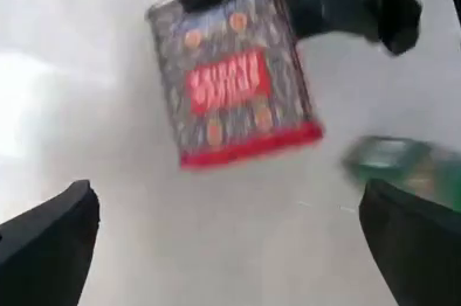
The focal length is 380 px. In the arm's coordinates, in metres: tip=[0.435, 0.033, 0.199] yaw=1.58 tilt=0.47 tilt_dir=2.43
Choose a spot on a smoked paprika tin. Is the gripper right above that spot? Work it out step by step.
Smoked paprika tin: pixel (233, 82)
Where the gripper would land: (127, 160)
Error right in the picture ≈ 0.021 m
Error up in the picture ≈ 0.041 m
Picture right, in the arm's axes = (cos(yaw), sin(yaw)) = (cos(1.58), sin(1.58)) = (-0.009, 1.000)
Picture up, in the arm's axes = (-sin(yaw), cos(yaw)) = (-1.000, -0.009)
Move = error right × picture right + error up × picture up = 0.021 × (-0.009, 1.000) + 0.041 × (-1.000, -0.009) = (-0.041, 0.021) m
New position = tip + move = (0.435, 0.033) + (-0.041, 0.021) = (0.394, 0.054) m
Distance to move = √((-0.041)² + 0.021²) = 0.046 m
Lined up (within 0.02 m)? 0.046 ≥ 0.02, so no
